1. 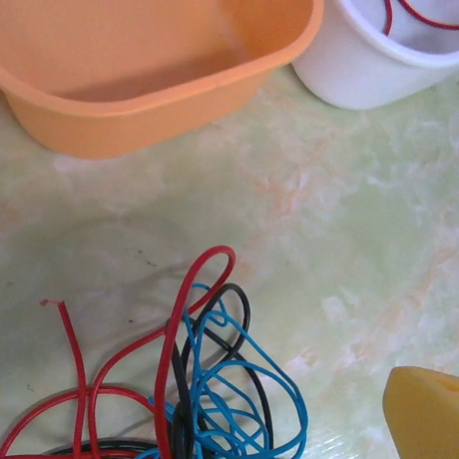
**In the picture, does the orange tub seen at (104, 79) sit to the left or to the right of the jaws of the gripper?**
left

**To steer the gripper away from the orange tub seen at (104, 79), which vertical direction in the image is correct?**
down

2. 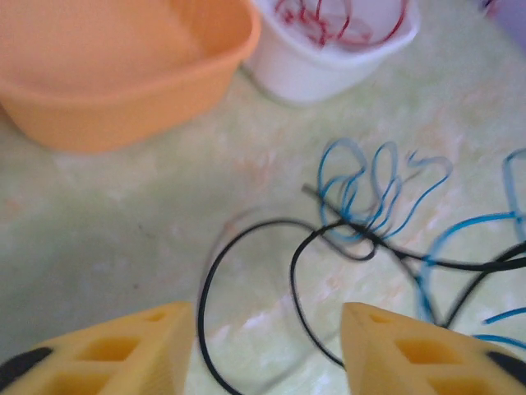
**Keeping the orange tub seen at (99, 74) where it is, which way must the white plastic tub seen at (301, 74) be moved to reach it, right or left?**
left

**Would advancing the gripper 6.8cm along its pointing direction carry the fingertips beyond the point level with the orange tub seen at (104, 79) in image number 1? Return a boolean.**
false

